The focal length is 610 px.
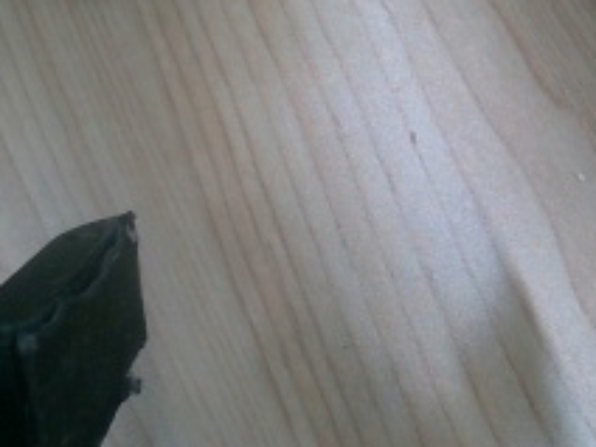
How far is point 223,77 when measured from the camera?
141mm

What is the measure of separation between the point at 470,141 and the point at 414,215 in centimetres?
2.1

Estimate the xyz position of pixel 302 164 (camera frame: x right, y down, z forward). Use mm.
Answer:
(1, -13, 135)

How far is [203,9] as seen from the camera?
0.476 ft

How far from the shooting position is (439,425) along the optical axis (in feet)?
0.40

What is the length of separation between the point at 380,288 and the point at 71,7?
99 millimetres

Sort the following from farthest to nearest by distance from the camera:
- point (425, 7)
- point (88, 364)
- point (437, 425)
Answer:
point (425, 7) → point (437, 425) → point (88, 364)

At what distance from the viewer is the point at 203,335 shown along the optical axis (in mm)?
128

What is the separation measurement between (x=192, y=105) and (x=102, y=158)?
0.076ft

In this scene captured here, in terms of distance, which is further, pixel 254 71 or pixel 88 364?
pixel 254 71

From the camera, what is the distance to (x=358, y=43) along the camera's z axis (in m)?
0.14

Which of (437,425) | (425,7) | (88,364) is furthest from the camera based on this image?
(425,7)

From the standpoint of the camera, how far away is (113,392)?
3.37 inches

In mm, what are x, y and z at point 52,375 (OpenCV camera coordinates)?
(-27, 17, 68)

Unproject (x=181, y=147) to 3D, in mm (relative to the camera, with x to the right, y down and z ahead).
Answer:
(-26, -17, 138)

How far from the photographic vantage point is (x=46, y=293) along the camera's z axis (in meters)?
0.07

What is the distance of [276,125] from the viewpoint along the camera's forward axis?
0.452ft

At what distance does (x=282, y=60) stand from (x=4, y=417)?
3.91 inches

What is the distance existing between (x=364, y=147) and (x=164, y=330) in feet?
0.19

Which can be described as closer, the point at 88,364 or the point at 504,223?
the point at 88,364

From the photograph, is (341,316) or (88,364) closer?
(88,364)

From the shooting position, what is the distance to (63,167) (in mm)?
138
